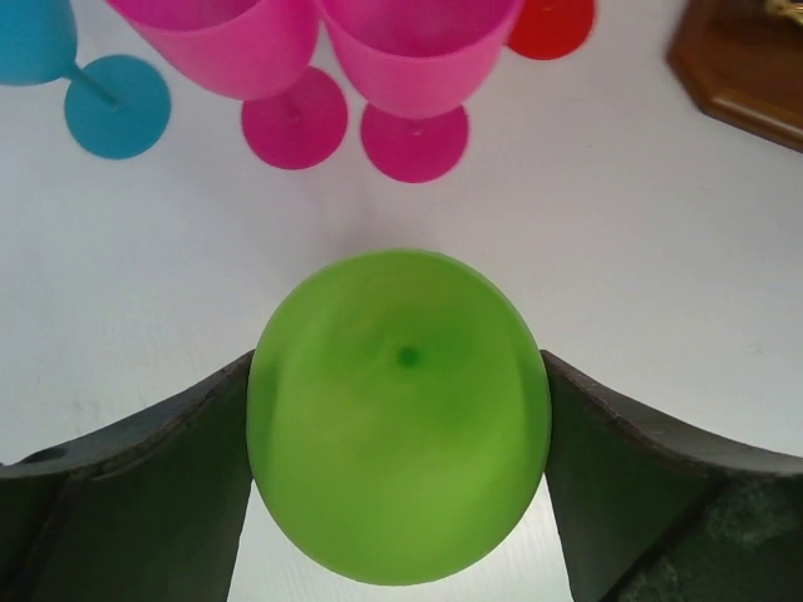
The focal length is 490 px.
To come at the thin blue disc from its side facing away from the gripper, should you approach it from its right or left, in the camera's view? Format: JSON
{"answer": "left"}
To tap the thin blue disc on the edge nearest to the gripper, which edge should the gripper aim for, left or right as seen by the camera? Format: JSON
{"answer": "right"}
